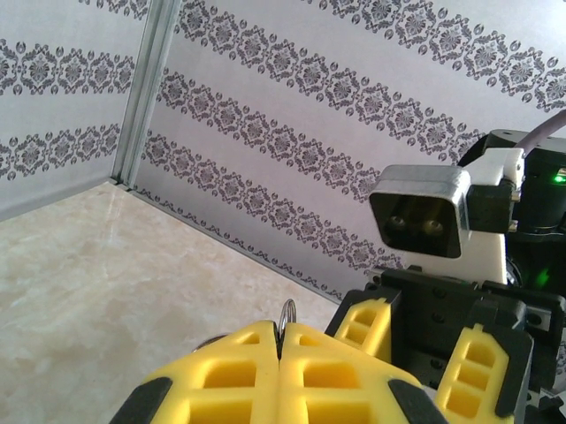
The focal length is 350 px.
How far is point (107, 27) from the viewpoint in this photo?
21.80 inches

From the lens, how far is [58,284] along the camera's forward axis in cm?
43.9

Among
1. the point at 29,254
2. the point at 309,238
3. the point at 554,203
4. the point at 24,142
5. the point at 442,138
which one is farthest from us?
the point at 309,238

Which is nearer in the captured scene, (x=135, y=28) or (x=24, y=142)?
(x=24, y=142)

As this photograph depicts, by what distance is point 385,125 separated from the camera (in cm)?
60.9

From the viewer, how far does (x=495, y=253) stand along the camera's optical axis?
16.8cm

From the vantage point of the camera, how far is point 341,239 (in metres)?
0.70

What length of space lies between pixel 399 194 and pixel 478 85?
516 millimetres

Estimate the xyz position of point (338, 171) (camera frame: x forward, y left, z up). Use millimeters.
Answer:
(658, -115, 81)

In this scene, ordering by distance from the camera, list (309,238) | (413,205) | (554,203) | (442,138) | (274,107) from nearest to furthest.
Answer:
(413,205) → (554,203) → (442,138) → (274,107) → (309,238)

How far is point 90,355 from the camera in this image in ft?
1.24

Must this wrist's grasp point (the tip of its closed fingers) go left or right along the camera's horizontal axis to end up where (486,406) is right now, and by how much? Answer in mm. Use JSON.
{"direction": "right", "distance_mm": 77}

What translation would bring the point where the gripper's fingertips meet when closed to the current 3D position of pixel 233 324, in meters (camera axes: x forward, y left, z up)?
(0.408, 0.064, -0.124)

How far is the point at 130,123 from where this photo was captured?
709 mm

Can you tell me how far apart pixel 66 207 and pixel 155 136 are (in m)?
0.24

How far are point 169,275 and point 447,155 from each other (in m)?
0.50

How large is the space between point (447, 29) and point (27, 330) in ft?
2.29

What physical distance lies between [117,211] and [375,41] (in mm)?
531

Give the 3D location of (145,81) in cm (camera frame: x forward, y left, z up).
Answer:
(67.6, 25.7, 26.1)

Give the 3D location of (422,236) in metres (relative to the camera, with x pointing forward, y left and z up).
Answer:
(0.169, -0.071, -0.010)

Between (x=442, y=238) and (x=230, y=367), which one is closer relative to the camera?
(x=230, y=367)

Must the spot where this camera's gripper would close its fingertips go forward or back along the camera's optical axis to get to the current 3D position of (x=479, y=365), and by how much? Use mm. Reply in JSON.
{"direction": "forward", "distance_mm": 47}

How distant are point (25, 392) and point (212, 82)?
552 millimetres

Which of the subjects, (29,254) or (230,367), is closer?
(230,367)

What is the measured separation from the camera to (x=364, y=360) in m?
0.07

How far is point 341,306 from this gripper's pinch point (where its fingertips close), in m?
0.10

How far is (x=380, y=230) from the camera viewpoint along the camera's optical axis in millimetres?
180
